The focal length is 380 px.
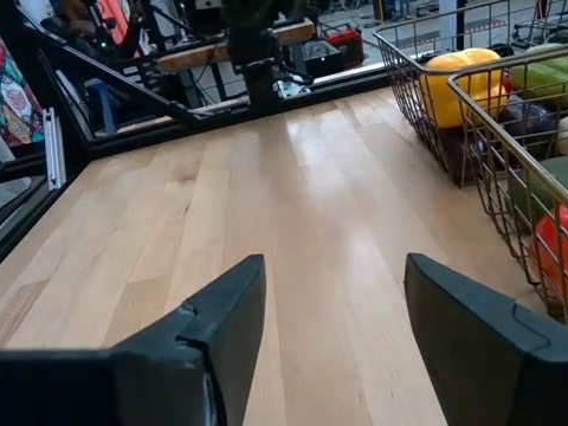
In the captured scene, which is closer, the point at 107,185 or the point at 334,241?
the point at 334,241

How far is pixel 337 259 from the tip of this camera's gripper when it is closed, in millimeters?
207

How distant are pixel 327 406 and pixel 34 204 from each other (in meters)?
0.56

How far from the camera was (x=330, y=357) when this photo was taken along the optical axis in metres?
0.24

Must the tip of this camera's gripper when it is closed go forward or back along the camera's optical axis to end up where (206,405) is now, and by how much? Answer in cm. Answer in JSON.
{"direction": "back", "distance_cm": 4.7}

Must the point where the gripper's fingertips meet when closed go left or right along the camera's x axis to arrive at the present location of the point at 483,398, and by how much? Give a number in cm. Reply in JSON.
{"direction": "right", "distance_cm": 2.2}

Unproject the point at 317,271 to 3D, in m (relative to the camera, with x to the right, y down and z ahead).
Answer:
(0.027, 0.046, 0.306)

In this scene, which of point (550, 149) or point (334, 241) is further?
point (550, 149)

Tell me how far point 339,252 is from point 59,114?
619 millimetres

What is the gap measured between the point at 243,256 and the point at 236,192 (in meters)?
0.12

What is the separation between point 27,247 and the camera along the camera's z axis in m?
0.45

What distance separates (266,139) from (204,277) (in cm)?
29.3

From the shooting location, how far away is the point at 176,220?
0.42m

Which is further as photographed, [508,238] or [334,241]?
[334,241]

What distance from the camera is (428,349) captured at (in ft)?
0.30

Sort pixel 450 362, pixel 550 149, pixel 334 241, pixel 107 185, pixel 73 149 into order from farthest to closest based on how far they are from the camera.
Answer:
pixel 73 149
pixel 107 185
pixel 550 149
pixel 334 241
pixel 450 362

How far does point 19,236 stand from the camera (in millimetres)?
521

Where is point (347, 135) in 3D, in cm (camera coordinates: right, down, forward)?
(8.5, -10.3, 51.3)

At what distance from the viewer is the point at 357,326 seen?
0.837 feet

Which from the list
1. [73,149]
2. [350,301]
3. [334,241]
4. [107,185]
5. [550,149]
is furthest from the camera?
[73,149]

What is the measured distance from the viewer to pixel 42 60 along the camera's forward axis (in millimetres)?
657

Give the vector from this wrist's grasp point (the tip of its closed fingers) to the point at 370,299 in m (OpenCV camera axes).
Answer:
(0.047, 0.043, 0.162)

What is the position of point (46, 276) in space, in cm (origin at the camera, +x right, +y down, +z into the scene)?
(-23.7, 6.3, 39.1)

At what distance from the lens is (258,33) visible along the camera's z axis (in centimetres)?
63.2

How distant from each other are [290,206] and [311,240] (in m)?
0.07

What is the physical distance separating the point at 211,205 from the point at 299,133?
0.641 feet

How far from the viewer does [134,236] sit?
0.42 metres
